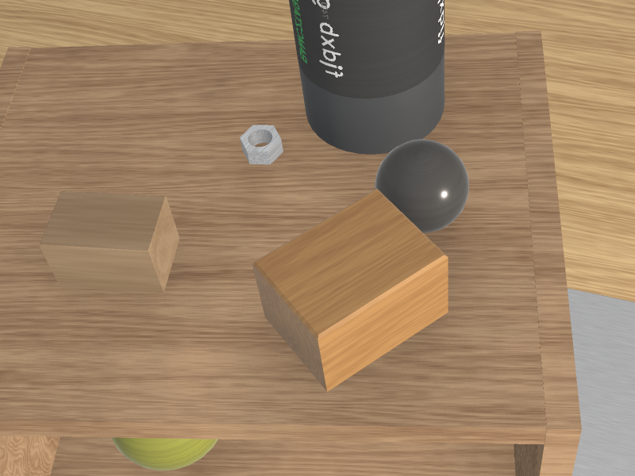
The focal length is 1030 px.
How long would a straight line from the block seen at x=353, y=287 to the ball seen at x=425, y=183 be, in inches? Round it.
Answer: Approximately 3 inches
How much distance separates the camera from the nut seen at x=259, y=137, in inches? Round it.
Answer: Approximately 22 inches
How much extra depth does the surface at x=448, y=49 have over the block seen at x=353, y=287, in inches? Round it.
Answer: Approximately 6 inches
Could you estimate how far the surface at x=194, y=435 is from the camera, in inches? Round it.
Answer: Approximately 18 inches
Distance of the ball seen at x=425, y=183 from the lens, in inches? Round it.
Answer: Approximately 18 inches
